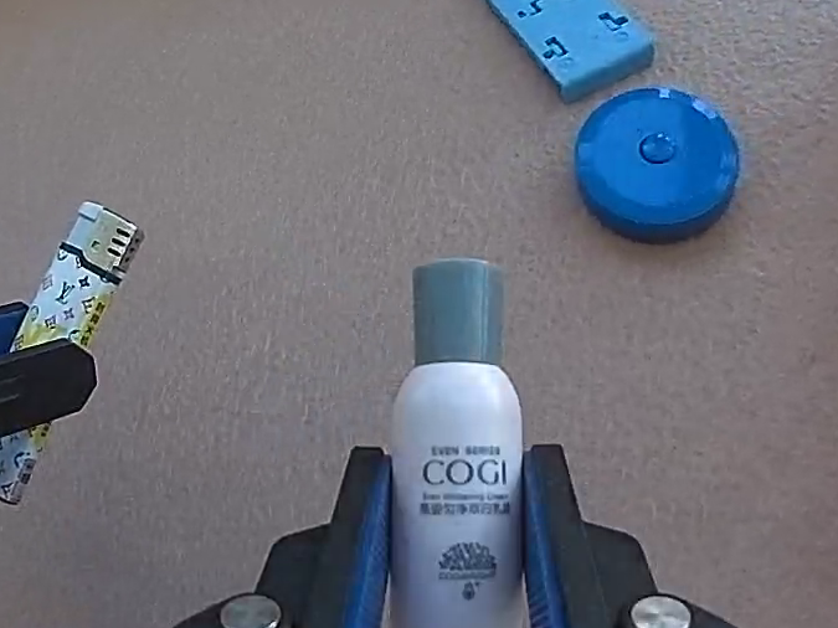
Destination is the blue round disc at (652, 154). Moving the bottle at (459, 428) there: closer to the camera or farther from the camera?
farther
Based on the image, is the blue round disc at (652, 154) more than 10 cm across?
no
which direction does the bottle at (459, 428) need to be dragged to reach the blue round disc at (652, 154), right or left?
right
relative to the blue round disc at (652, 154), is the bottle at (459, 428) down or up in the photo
down
